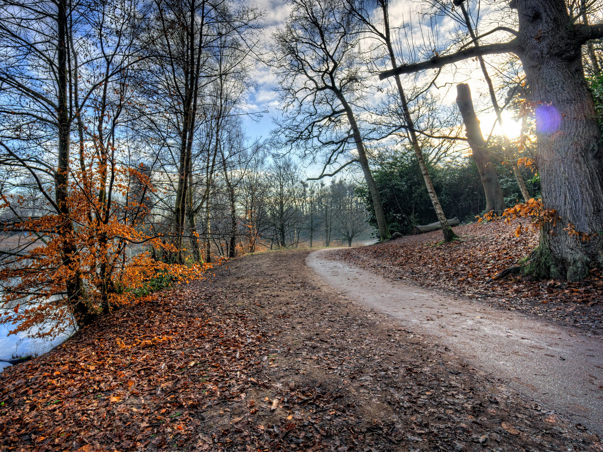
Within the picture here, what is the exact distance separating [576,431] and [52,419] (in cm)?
518

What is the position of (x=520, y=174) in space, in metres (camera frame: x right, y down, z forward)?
(8.06, -1.91, 12.09)

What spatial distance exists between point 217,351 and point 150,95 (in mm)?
6710

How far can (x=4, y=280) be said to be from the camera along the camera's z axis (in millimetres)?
4649

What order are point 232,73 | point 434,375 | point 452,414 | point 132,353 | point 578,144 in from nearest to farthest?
point 452,414 → point 434,375 → point 132,353 → point 578,144 → point 232,73

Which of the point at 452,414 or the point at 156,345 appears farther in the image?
the point at 156,345

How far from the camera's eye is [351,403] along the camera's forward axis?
2991 mm

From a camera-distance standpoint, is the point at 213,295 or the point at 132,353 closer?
the point at 132,353

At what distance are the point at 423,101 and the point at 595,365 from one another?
1086 cm

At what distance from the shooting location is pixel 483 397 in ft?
9.87

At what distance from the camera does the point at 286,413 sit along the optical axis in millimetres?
2914

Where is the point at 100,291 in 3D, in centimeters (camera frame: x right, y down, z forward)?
(-453, 148, 612)

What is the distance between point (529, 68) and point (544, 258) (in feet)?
12.8

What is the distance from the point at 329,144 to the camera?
56.5ft

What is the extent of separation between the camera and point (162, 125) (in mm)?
8579

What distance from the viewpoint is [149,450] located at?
8.42 ft

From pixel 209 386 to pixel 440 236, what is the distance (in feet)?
40.7

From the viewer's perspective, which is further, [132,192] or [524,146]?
[524,146]

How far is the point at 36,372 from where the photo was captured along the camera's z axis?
447 centimetres

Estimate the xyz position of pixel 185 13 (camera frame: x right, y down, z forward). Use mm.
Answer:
(-3648, -6597, 8767)

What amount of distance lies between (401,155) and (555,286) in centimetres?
1453

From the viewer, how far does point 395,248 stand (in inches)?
527

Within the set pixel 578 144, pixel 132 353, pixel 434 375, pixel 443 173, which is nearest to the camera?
pixel 434 375
